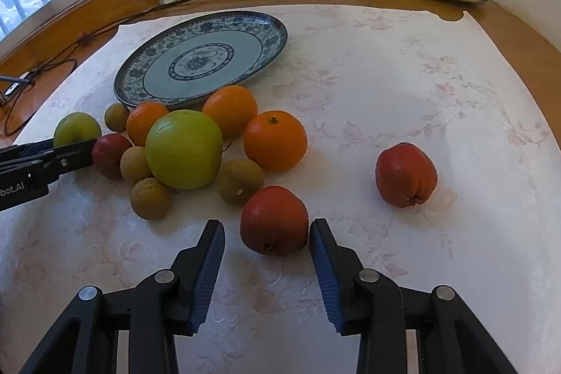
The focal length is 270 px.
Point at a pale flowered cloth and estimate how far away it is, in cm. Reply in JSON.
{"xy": [396, 77], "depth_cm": 19.3}
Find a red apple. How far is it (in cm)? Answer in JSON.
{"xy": [274, 220], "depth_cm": 11.0}
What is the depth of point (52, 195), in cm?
17.0
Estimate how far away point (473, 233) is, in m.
0.11
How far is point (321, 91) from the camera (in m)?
0.19
